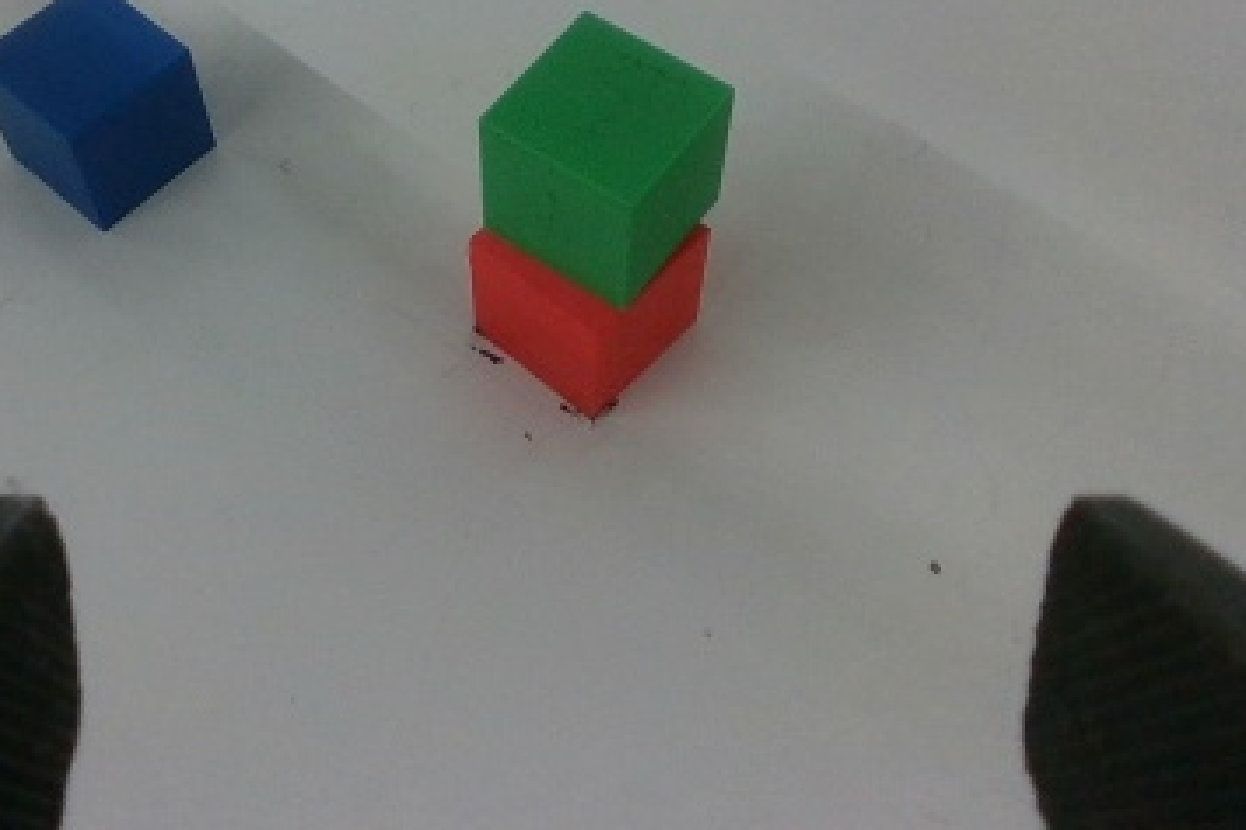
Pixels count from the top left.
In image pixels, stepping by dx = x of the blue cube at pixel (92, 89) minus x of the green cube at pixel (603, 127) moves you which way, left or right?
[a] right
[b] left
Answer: [b] left
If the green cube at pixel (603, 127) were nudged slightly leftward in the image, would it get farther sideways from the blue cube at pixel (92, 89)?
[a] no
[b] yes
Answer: [a] no
